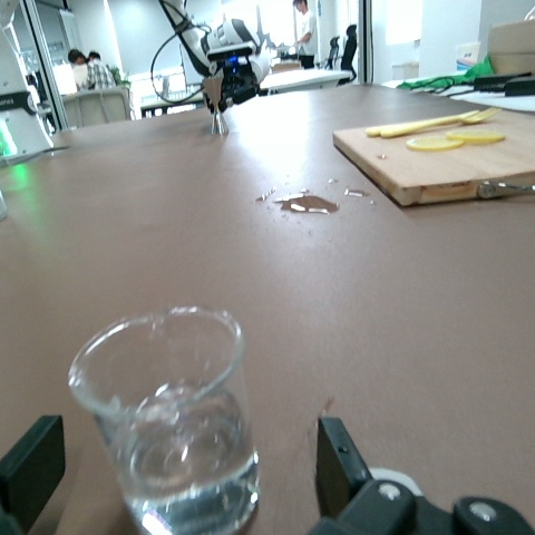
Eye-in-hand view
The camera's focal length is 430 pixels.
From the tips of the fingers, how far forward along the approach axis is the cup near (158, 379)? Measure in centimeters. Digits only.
4.0
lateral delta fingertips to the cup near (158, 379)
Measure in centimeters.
left 1.9
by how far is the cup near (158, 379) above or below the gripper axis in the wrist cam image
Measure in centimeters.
up 0.3
